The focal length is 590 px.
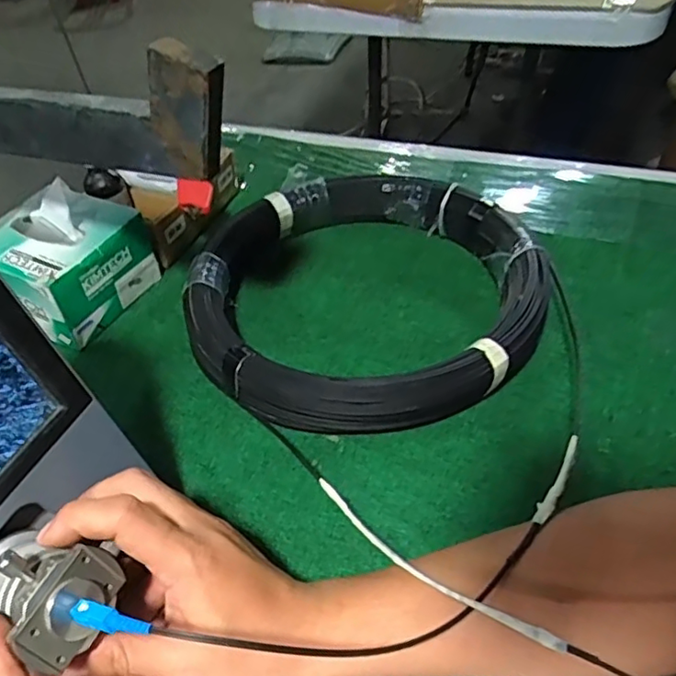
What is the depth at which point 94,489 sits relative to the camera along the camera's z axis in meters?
0.303

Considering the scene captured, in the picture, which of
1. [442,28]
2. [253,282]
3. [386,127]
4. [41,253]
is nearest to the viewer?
[41,253]

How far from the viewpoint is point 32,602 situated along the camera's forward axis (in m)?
0.243

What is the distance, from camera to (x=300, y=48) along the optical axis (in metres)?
2.554

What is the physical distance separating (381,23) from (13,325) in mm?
996

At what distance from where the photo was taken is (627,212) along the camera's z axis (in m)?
0.620

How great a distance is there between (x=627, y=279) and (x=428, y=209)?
7.38 inches

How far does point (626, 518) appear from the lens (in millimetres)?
299

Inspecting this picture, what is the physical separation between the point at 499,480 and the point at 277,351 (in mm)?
211

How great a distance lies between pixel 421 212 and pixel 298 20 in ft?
2.228

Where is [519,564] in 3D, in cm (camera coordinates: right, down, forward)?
(9.3, 11.8, 29.7)

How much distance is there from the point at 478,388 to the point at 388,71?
1.962 m

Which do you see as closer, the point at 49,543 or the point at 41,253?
the point at 49,543

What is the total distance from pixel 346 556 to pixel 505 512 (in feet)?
0.358

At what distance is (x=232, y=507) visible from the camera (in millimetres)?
402

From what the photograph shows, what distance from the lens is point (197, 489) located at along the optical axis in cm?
41.2

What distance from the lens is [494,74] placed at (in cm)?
231.3

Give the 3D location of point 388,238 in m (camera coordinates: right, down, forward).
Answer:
(0.049, -0.093, 0.618)

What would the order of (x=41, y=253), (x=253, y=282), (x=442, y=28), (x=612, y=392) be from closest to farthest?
1. (x=612, y=392)
2. (x=41, y=253)
3. (x=253, y=282)
4. (x=442, y=28)

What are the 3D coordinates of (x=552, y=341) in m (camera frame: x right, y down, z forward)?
(0.174, 0.007, 0.500)

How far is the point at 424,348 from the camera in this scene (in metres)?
0.504

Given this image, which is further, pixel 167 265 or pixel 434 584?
pixel 167 265
